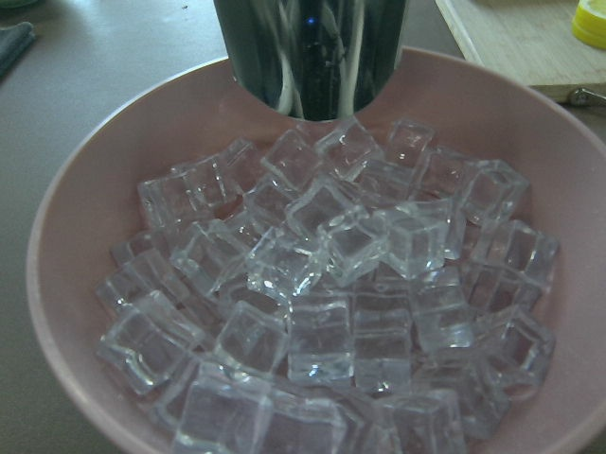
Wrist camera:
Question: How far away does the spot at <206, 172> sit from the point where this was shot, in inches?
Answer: About 9.3 inches

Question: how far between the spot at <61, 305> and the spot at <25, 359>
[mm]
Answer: About 96 millimetres

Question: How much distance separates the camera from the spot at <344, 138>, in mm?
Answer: About 232 millimetres

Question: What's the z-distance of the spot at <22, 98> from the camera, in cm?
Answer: About 38.1 centimetres

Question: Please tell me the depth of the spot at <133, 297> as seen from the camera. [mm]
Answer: About 190 millimetres

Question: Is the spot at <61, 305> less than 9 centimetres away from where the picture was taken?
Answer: Nope

